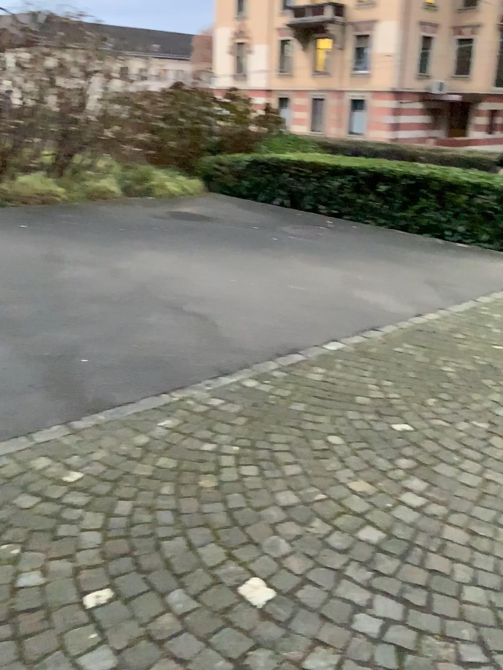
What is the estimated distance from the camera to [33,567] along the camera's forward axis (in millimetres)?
2183

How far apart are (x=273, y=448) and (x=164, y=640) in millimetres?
1214

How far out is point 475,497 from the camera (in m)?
2.70

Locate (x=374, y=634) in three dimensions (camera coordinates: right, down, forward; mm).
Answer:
(373, 908, 1974)

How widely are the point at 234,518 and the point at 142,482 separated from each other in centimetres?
45

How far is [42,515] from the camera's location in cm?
245

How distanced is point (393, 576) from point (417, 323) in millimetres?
2898

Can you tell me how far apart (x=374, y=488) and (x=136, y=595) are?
3.65ft

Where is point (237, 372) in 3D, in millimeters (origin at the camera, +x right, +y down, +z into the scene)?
(-83, 222, 3843)

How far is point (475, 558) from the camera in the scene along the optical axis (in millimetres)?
2330

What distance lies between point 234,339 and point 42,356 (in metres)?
1.24

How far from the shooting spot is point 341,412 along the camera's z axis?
3403 millimetres

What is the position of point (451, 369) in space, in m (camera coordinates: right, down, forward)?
(1.24, 0.21, 4.03)

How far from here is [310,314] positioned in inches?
194

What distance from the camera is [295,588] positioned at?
215 cm

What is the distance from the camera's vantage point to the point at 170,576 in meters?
2.17

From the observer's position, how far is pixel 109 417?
127 inches

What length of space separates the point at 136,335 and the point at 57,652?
104 inches
